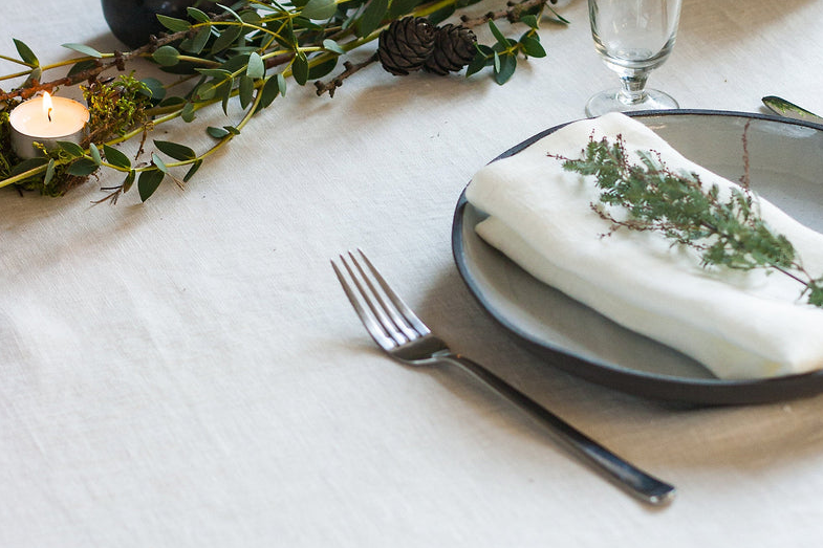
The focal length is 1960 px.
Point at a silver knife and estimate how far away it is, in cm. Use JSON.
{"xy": [796, 111], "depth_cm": 116.2}
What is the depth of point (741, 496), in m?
0.92
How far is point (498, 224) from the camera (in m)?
1.03
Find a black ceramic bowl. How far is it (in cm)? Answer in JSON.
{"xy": [155, 0], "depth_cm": 122.3}
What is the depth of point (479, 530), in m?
0.91
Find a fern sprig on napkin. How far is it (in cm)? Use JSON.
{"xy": [705, 221], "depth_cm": 100.4}
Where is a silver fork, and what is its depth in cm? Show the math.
Pixel: (431, 349)
Opposite edges: (330, 261), (666, 503)
Size in pixels = √((666 − 330)² + (503 − 261)²) = 414 px
Actual size ≈ 21.2 cm
Distance = focal length × actual size ÷ size in pixels = 1960 × 21.2 ÷ 414 = 100.4 cm
